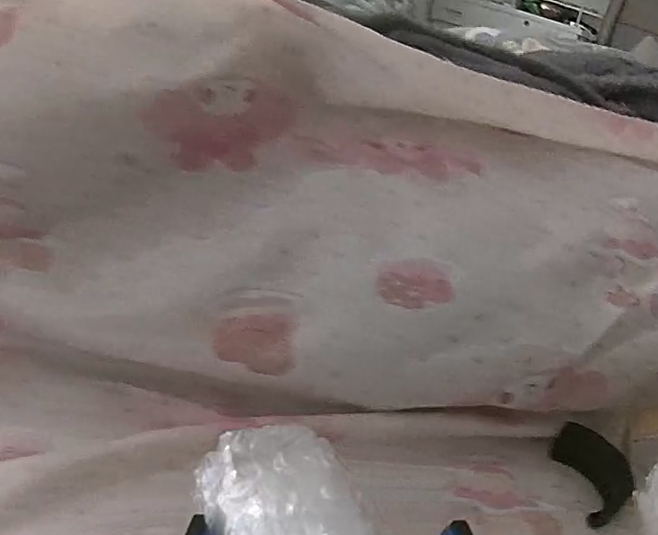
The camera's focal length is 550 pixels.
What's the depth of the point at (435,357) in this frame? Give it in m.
about 0.204 m
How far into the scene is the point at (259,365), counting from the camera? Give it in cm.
about 20.0 cm
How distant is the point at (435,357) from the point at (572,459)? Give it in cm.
about 9.3 cm
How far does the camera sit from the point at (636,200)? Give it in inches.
about 9.3 in
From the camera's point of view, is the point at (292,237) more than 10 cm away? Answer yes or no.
yes
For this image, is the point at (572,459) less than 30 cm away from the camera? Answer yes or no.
yes
